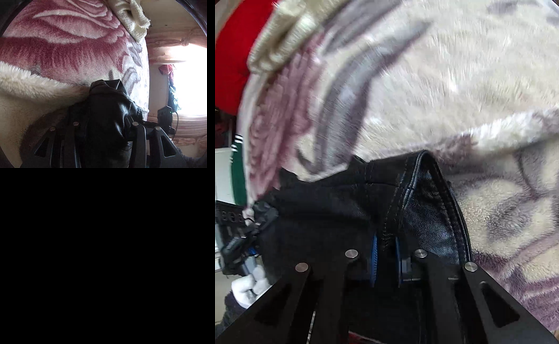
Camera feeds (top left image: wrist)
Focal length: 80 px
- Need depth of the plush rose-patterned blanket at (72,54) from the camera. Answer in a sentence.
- Seen from the camera, the plush rose-patterned blanket at (72,54) lies at a depth of 117 mm.
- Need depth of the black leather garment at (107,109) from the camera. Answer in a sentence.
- Seen from the camera, the black leather garment at (107,109) lies at a depth of 88 mm.
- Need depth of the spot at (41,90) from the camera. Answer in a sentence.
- Seen from the camera, the spot at (41,90) lies at a depth of 75 mm.
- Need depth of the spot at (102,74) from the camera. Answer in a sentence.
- Seen from the camera, the spot at (102,74) lies at a depth of 173 mm.
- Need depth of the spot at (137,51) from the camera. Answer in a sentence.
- Seen from the camera, the spot at (137,51) lies at a depth of 391 mm.
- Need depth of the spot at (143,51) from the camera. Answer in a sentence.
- Seen from the camera, the spot at (143,51) lies at a depth of 503 mm.
